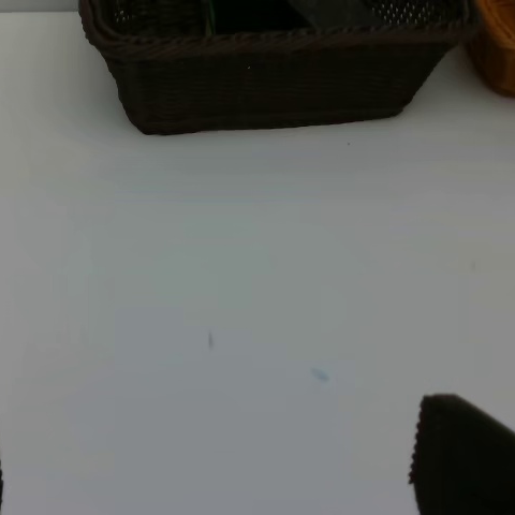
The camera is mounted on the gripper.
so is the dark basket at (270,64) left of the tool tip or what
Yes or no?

no

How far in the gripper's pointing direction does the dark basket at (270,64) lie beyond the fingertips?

15.4 inches.

